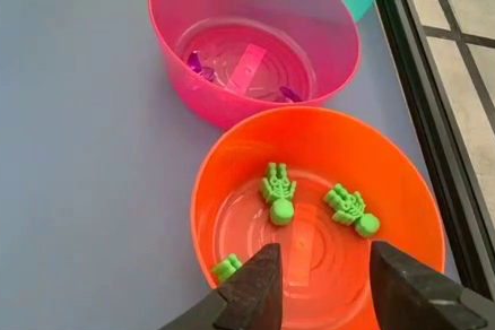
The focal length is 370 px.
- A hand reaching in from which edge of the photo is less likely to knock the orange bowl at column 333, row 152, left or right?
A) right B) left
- B
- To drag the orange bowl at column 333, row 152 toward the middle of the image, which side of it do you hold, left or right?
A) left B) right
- A
